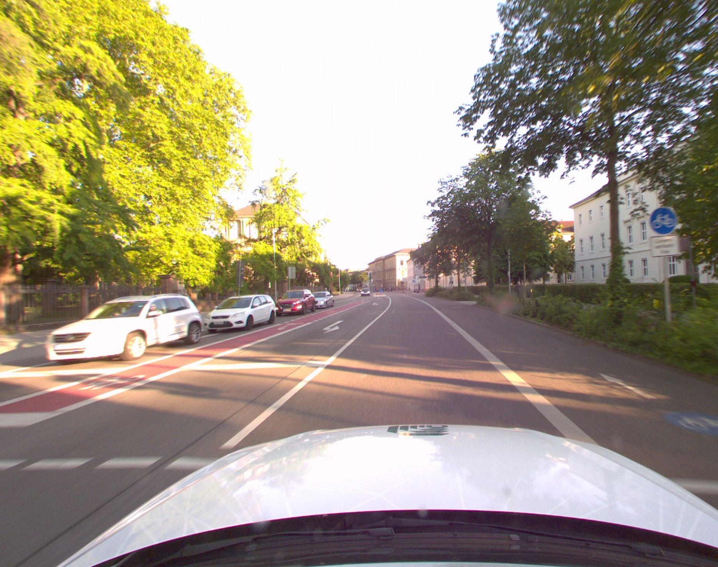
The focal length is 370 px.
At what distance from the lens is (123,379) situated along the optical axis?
7.81 meters

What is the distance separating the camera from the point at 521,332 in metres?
11.5

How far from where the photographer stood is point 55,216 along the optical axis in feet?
58.1

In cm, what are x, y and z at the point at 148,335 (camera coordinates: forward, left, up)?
(1091, 553, -137)

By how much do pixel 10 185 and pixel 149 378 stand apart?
51.7ft

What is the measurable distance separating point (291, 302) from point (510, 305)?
13366mm

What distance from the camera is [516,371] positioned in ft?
20.4

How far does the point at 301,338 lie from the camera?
12.3 metres

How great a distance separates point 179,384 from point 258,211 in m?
52.1

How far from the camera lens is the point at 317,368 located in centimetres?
724

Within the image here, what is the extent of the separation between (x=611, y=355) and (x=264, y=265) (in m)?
39.3

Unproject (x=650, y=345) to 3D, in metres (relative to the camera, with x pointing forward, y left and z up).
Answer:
(6.80, -5.97, -1.26)

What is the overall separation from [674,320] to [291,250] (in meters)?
61.2

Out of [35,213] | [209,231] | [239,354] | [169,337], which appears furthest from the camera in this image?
[209,231]

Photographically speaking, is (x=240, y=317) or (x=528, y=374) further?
(x=240, y=317)

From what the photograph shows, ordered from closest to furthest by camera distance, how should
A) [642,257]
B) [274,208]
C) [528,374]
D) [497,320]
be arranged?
[528,374] < [497,320] < [642,257] < [274,208]

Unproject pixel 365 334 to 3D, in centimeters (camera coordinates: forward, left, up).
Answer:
(1239, -31, -166)

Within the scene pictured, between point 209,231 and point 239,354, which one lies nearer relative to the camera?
point 239,354

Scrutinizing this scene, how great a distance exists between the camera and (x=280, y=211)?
54093 mm

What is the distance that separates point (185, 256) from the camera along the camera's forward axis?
28992mm

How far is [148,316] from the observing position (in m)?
11.0

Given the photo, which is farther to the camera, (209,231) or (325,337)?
(209,231)

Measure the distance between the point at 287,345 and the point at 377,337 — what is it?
2628mm
